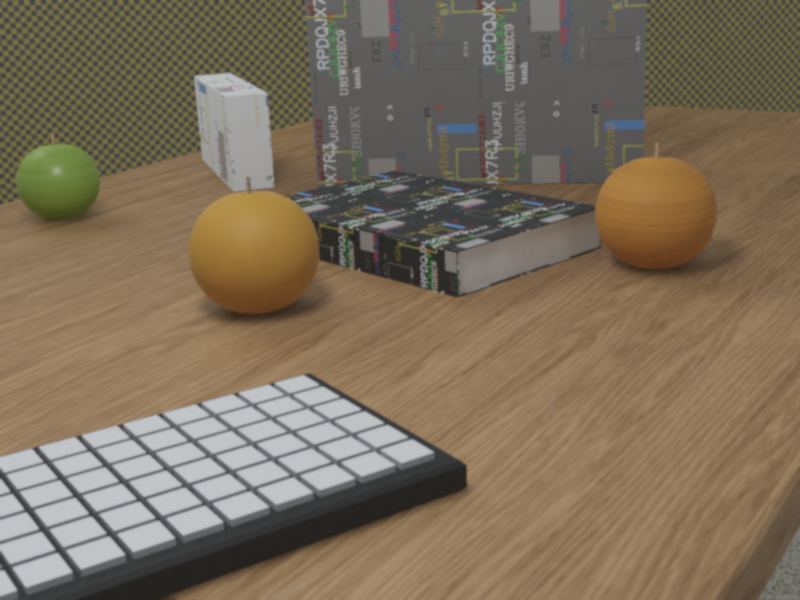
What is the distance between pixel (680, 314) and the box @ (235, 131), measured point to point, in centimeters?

That's roughly 49.9 cm.

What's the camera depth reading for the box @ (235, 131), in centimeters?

Around 103.6 cm.

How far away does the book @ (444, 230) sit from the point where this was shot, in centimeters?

Estimated at 76.9 cm.

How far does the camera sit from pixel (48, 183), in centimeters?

Maybe 94.2 cm.

